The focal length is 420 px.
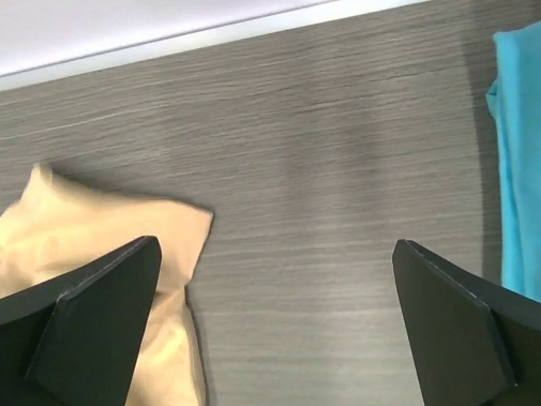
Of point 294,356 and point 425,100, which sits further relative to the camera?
point 294,356

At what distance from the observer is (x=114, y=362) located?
112 mm

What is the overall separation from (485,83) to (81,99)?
30.2 cm

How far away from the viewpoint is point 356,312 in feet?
0.93

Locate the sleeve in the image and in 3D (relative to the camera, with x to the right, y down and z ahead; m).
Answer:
(96,234), at (-0.141, 0.025, 0.343)

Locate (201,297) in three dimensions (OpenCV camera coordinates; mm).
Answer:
(-51, 71, 317)

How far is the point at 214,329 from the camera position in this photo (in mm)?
315

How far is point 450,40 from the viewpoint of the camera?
260mm

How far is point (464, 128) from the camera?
25.9 cm

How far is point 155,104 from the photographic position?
0.32 meters

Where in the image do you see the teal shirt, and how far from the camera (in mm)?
(531, 152), 216 mm

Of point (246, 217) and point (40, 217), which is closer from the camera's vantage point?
point (246, 217)

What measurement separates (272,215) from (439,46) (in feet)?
0.51

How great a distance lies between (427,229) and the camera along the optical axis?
0.878 ft

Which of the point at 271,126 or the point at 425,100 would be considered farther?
the point at 271,126

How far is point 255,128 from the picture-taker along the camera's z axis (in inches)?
11.83

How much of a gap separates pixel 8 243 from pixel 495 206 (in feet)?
1.27

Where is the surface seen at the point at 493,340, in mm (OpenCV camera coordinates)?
(42, 26, 78)
